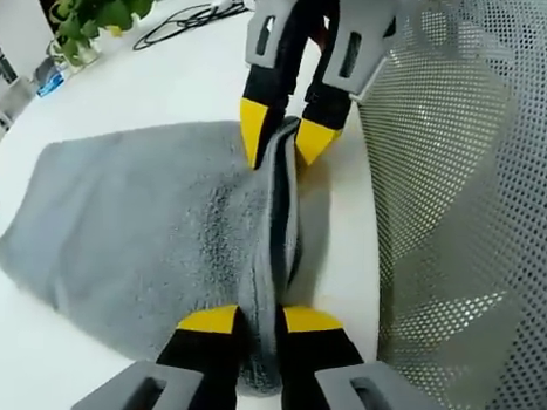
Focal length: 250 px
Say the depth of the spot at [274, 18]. 11.9 centimetres.
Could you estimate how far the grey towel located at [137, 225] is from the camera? 15.3 centimetres.
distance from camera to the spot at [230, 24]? 40.6 centimetres.
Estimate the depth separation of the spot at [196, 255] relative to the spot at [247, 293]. 2.1 centimetres.
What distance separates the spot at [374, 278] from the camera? 13.1 centimetres.
